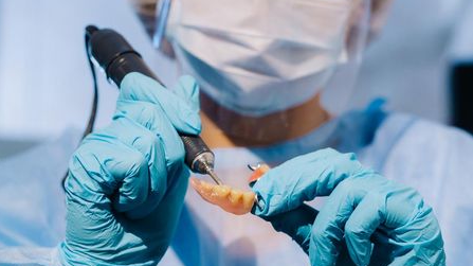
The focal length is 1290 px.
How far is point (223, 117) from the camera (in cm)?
99.3
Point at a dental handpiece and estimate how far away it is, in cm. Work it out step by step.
Position in the image: (128, 64)
Endpoints: (90, 25), (221, 182)
Size in pixels = sqrt((221 - 90)^2 + (182 - 25)^2) = 204 px
Physical size ≈ 13.1 cm
Distance = focal length * physical size / size in pixels = 1290 * 13.1 / 204 = 82.8 cm
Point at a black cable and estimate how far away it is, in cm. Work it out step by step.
Position in the image: (94, 89)
Endpoints: (62, 187), (94, 28)
Size in pixels = sqrt((94 - 62)^2 + (187 - 28)^2) = 162 px
Physical size ≈ 11.0 cm
Distance = focal length * physical size / size in pixels = 1290 * 11.0 / 162 = 87.6 cm
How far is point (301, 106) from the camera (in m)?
0.998
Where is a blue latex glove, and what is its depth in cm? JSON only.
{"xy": [130, 185], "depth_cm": 76.2}
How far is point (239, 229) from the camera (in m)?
0.954
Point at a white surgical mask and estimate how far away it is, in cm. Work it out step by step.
Position in the image: (256, 40)
Endpoints: (167, 23), (345, 57)
Size in pixels = sqrt((345 - 167)^2 + (57 - 23)^2) = 181 px
Physical size ≈ 13.6 cm
Distance = focal length * physical size / size in pixels = 1290 * 13.6 / 181 = 96.9 cm
